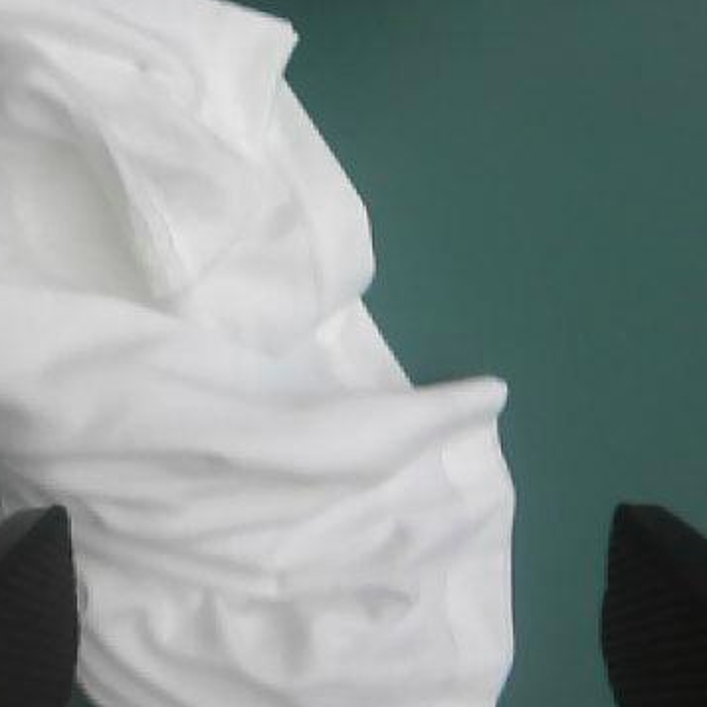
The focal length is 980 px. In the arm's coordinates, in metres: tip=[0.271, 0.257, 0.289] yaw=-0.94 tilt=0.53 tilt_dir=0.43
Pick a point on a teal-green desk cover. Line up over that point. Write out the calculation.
Teal-green desk cover: at (644, 125)
Spot straight below the gripper: (250, 512)
Gap right in the picture ≈ 0.139 m
Gap up in the picture ≈ 0.139 m
Picture right, in the arm's axes = (cos(yaw), sin(yaw)) = (cos(-0.94), sin(-0.94)) = (0.590, -0.808)
Picture up, in the arm's axes = (-sin(yaw), cos(yaw)) = (0.808, 0.590)
Move = gap right × picture right + gap up × picture up = 0.139 × (0.590, -0.808) + 0.139 × (0.808, 0.590) = (0.194, -0.030) m
Goal = tip + move = (0.271, 0.257) + (0.194, -0.030) = (0.465, 0.227) m
Distance to move = √(0.194² + (-0.030)²) = 0.196 m
Lined up before the move (within 0.02 m)? 0.196 ≥ 0.02, so no
